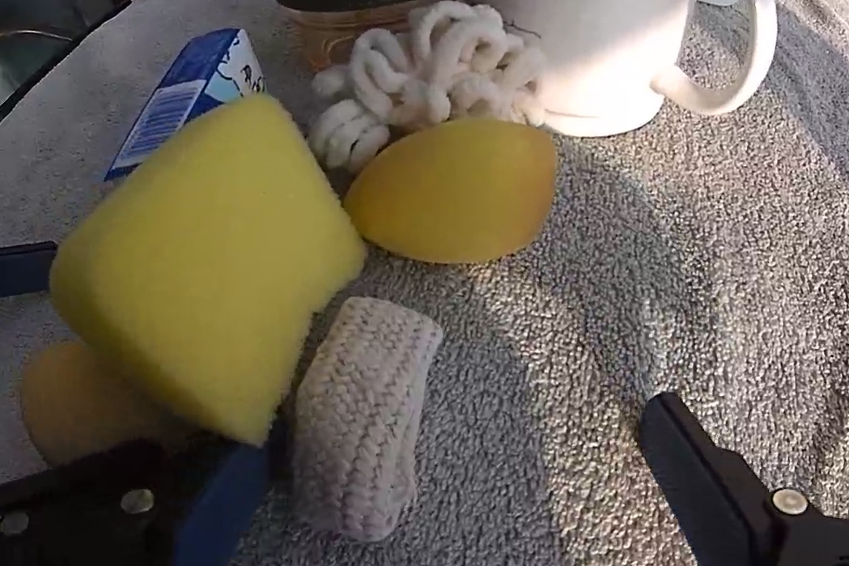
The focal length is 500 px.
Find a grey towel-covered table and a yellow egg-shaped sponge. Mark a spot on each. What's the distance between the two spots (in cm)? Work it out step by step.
Grey towel-covered table: at (742, 270), depth ≈ 13.8 cm
Yellow egg-shaped sponge: at (451, 202), depth ≈ 12.1 cm
Difference in the image plane ≈ 9.3 cm
Depth difference = 13.8 - 12.1 = 1.7 cm
Straight-line distance = √(difference in the image plane² + depth difference²) = √(9.3² + 1.7²) = 9.5 cm
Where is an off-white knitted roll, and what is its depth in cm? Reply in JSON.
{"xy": [362, 416], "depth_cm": 9.2}
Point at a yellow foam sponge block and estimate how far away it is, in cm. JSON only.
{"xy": [200, 262], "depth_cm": 7.9}
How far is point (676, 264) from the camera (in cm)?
14.2
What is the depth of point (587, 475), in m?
0.108
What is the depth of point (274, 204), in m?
0.097
